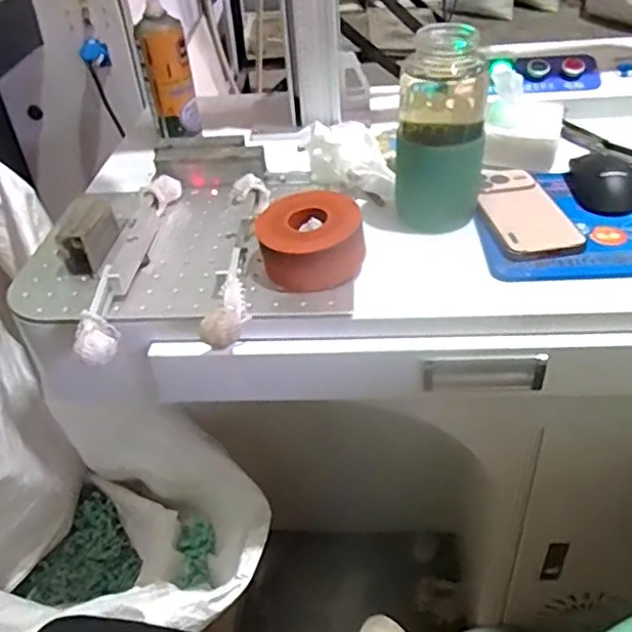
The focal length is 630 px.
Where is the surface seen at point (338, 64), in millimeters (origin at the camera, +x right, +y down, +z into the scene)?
(30, -337, 834)

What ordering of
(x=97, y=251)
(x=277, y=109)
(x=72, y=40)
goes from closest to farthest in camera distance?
(x=97, y=251) → (x=277, y=109) → (x=72, y=40)

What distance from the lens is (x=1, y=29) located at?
108.0 cm

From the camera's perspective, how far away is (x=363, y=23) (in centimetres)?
240.5

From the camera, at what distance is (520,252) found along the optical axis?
60.0 centimetres

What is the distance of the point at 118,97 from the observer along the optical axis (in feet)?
4.834

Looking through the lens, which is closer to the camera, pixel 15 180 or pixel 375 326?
pixel 375 326

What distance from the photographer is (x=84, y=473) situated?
1125 mm

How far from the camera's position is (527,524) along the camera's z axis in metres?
0.732

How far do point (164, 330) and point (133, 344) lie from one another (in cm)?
3.3

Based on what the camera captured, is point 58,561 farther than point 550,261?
Yes

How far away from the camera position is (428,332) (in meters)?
0.565

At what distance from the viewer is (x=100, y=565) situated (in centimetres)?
104.4

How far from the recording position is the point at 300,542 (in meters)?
1.066

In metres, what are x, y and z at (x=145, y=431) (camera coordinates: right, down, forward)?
(-0.230, 0.156, 0.857)

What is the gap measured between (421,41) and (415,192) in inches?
5.59

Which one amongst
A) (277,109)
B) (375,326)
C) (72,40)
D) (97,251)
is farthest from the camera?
(72,40)

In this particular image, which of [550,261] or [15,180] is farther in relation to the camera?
[15,180]

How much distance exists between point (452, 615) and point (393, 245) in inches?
26.90

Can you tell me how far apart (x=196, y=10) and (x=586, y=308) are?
1686 mm

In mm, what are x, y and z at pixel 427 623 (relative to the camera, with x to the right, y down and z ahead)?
(179, 494, 1031)

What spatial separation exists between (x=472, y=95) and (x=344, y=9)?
204.7 cm

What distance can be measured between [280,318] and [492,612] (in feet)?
1.809
